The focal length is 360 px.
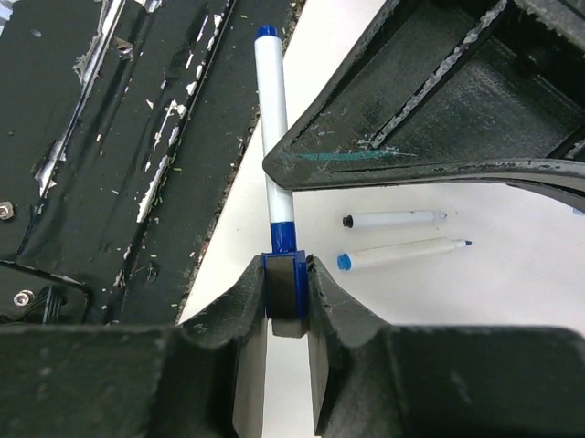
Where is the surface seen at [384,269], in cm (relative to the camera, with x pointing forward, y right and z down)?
(27.3, 7.0, 3.8)

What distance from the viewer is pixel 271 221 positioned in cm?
12.5

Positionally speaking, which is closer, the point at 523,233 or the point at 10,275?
the point at 10,275

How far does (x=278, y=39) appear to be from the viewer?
12.5cm

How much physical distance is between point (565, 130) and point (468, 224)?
20.9cm

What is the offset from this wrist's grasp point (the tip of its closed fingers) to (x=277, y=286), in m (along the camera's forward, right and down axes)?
(-0.029, -0.003, 0.005)

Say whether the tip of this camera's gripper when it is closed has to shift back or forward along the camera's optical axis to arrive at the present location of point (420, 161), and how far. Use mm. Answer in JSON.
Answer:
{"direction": "back", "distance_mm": 47}

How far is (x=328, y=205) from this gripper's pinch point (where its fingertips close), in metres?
0.118

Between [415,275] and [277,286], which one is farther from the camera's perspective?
[415,275]

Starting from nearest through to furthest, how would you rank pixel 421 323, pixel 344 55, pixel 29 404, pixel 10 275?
pixel 29 404, pixel 10 275, pixel 344 55, pixel 421 323

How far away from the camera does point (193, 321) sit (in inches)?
3.19

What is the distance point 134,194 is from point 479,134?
20.5cm

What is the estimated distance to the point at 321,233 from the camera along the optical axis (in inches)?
10.28

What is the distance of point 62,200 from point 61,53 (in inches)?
3.54

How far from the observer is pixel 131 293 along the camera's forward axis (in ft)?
0.827

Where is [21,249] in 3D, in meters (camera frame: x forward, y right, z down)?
(0.217, -0.167, 0.018)

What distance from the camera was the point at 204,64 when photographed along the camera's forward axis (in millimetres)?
237

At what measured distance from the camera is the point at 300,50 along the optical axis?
0.252 metres

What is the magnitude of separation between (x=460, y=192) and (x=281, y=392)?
0.679 ft

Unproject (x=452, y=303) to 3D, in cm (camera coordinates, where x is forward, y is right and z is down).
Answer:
(28.6, 12.9, 6.7)

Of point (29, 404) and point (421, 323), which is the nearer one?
point (29, 404)

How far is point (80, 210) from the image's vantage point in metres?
0.225

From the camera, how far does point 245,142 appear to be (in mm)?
256

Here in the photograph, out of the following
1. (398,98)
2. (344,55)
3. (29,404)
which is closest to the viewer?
(29,404)

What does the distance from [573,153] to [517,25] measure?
35 millimetres

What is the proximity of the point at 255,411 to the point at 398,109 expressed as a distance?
8.7 cm

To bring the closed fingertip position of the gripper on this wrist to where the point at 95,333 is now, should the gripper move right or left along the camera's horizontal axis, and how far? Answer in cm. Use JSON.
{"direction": "left", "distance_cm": 1.7}
